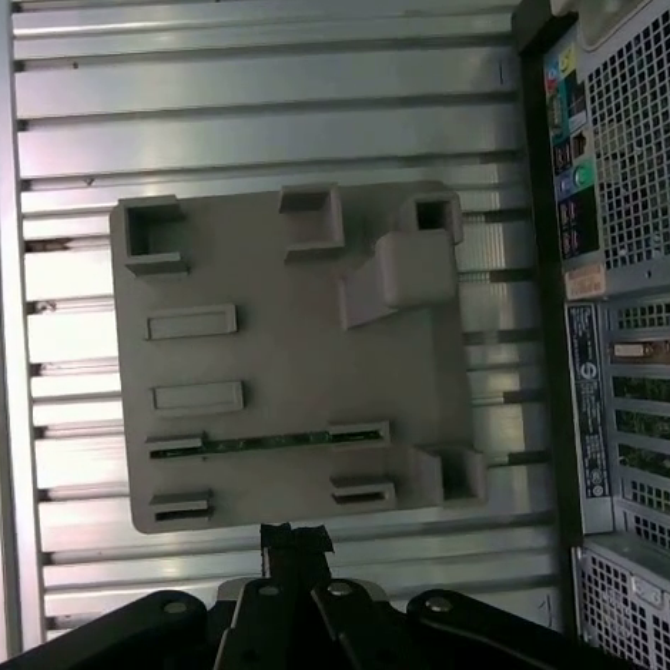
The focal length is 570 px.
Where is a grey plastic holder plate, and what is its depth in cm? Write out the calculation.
Pixel: (237, 352)
Edges: (122, 368), (463, 338)
Size in the image = sqrt((463 - 122)^2 + (368 - 338)^2) = 342 px
Physical size: about 21.6 cm
Distance = focal length * physical size / size in the image = 570 * 21.6 / 342 = 36.0 cm
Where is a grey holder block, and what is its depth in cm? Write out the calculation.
Pixel: (151, 221)
Edges: (147, 199), (151, 274)
Size in the image = sqrt((151 - 147)^2 + (274 - 199)^2) = 75 px
Physical size: about 4.4 cm
Distance = focal length * physical size / size in the image = 570 * 4.4 / 75 = 33.4 cm
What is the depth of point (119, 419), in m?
0.36
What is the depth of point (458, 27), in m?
0.37
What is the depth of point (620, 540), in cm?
32.8
